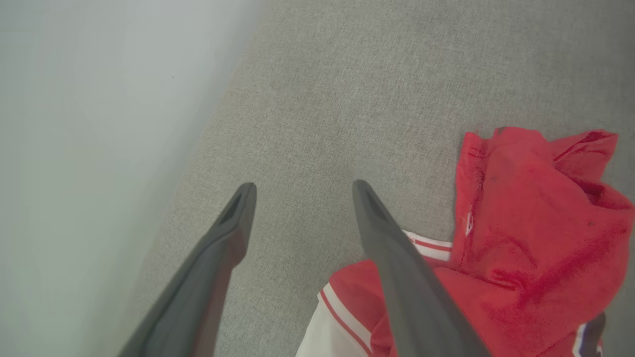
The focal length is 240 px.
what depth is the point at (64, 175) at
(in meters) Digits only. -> 0.314
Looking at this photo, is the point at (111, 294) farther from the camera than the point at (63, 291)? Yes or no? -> yes
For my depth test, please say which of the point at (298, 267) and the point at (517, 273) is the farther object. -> point at (298, 267)
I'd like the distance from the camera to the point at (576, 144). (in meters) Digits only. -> 0.175
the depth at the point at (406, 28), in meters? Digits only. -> 0.266
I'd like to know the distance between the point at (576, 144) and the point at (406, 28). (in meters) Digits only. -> 0.193
